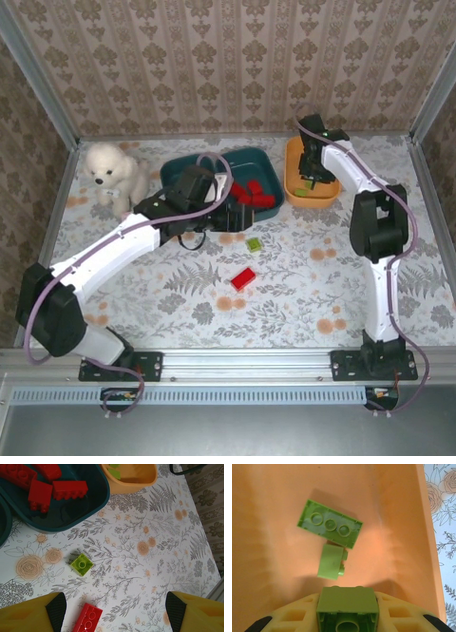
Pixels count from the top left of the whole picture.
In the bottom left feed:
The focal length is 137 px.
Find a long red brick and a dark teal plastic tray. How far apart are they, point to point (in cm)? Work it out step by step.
Long red brick: pixel (87, 619), depth: about 24.1 cm
Dark teal plastic tray: pixel (84, 516), depth: about 22.1 cm
Offset in the image plane: about 17.9 cm
Depth offset = 24.1 - 22.1 = 2.0 cm
Total distance = sqrt(offset in the image plane^2 + depth offset^2) = sqrt(17.9^2 + 2.0^2) = 18.0 cm
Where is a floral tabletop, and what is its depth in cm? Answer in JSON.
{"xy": [157, 569], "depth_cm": 37.9}
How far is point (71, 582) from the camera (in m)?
0.259
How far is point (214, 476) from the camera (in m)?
0.519
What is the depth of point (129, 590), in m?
0.322
